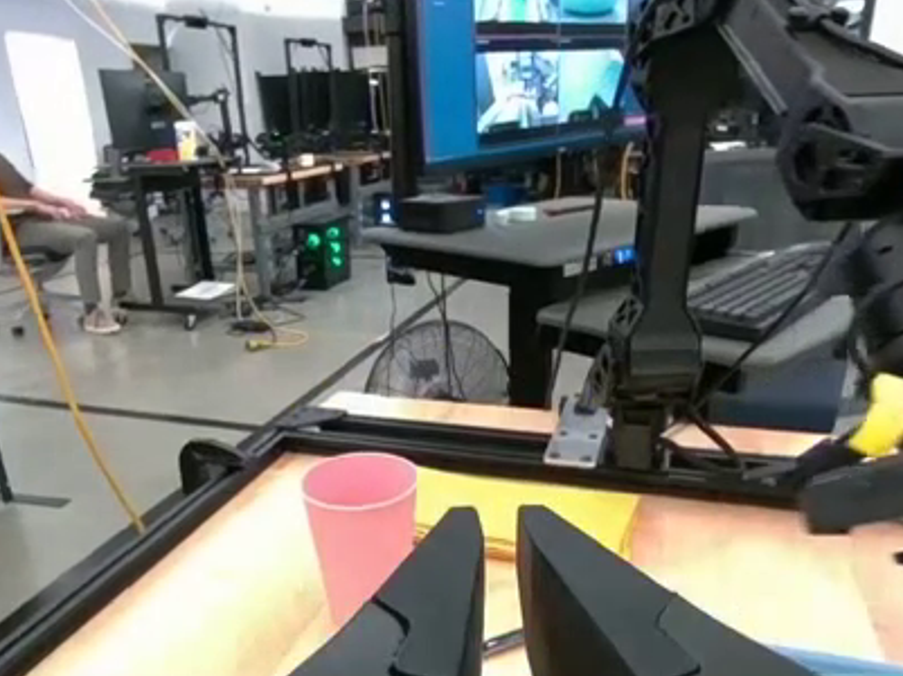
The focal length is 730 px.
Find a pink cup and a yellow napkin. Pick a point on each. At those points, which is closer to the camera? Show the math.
Pink cup: pixel (359, 485), depth ≈ 51.8 cm
Yellow napkin: pixel (600, 510), depth ≈ 63.6 cm
Compare the depths: 51.8 < 63.6
Closer to the camera: pink cup
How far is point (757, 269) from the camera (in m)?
1.118
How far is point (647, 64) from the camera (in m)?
0.523
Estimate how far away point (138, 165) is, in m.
4.216
